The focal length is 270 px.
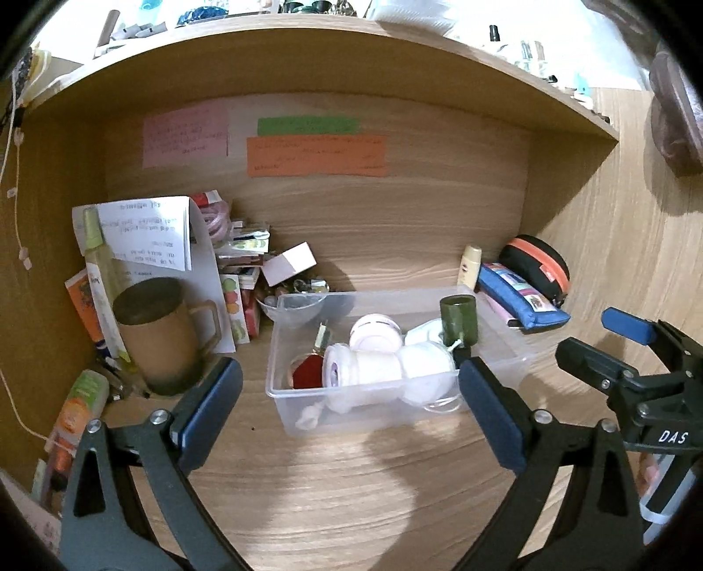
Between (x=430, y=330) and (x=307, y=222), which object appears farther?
(x=307, y=222)

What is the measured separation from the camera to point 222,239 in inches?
11.62

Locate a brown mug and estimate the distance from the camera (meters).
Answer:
[161, 337], 0.214 meters

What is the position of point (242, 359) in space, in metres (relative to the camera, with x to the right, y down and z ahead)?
(-0.140, 0.097, 0.319)

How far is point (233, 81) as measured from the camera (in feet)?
0.769

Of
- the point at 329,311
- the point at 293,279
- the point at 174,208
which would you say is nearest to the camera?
the point at 174,208

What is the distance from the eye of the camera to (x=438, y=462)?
20.0 centimetres

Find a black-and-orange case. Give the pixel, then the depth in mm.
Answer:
(540, 262), 373 mm

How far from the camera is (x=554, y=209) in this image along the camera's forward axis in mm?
382

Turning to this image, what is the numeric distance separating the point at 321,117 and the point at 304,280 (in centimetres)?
24.3

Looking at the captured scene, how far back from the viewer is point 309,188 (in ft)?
1.249

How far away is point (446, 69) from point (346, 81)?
5.22 inches

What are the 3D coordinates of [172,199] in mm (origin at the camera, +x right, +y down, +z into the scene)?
(-159, -75, 193)

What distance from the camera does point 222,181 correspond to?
345 millimetres

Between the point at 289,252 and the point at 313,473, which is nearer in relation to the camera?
the point at 313,473

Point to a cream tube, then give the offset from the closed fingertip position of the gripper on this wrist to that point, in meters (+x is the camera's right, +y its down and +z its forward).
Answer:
(469, 266), offset (0.213, -0.067, 0.321)

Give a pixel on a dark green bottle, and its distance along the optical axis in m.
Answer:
(458, 318), 0.268 m

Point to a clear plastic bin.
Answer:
(281, 395)

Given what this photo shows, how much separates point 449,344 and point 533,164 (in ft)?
1.385

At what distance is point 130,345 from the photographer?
20.4 cm

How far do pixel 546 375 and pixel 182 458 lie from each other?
0.405 metres

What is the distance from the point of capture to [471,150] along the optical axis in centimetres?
39.9

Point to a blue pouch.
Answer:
[522,298]
